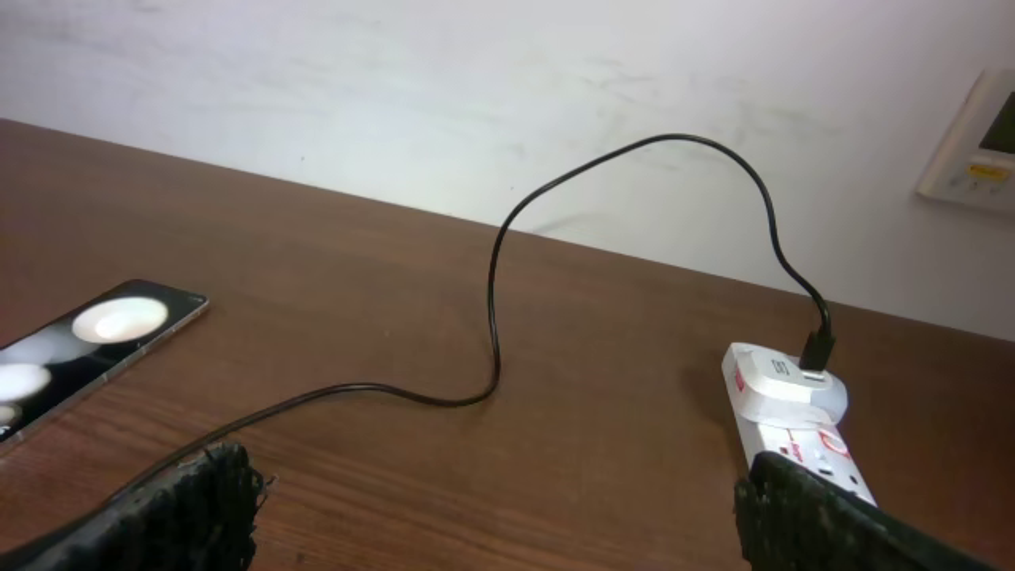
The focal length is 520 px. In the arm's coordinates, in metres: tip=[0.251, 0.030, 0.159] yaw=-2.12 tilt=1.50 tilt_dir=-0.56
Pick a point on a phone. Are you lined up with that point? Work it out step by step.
Phone: at (57, 364)
Where the gripper would land if it went straight down: below the picture
Error right in the picture ≈ -0.260 m
Error up in the picture ≈ 0.187 m
Picture right, in the arm's axes = (cos(yaw), sin(yaw)) = (cos(-2.12), sin(-2.12)) = (-0.522, -0.853)
Picture up, in the arm's axes = (-sin(yaw), cos(yaw)) = (0.853, -0.522)
Move = error right × picture right + error up × picture up = -0.260 × (-0.522, -0.853) + 0.187 × (0.853, -0.522) = (0.295, 0.124) m
Target = tip + move = (0.251, 0.030) + (0.295, 0.124) = (0.546, 0.154) m
Distance to move = √(0.295² + 0.124²) = 0.320 m
Lined up (within 0.02 m)? 0.320 ≥ 0.02, so no
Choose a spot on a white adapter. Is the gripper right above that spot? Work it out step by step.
White adapter: at (790, 402)
Where the gripper would land if it went straight down: below the picture
Error right in the picture ≈ 0.208 m
Error up in the picture ≈ 0.193 m
Picture right, in the arm's axes = (cos(yaw), sin(yaw)) = (cos(-2.12), sin(-2.12)) = (-0.522, -0.853)
Picture up, in the arm's axes = (-sin(yaw), cos(yaw)) = (0.853, -0.522)
Move = error right × picture right + error up × picture up = 0.208 × (-0.522, -0.853) + 0.193 × (0.853, -0.522) = (0.056, -0.278) m
Target = tip + move = (0.251, 0.030) + (0.056, -0.278) = (0.307, -0.248) m
Distance to move = √(0.056² + (-0.278)²) = 0.284 m
Lined up (within 0.02 m)? 0.284 ≥ 0.02, so no
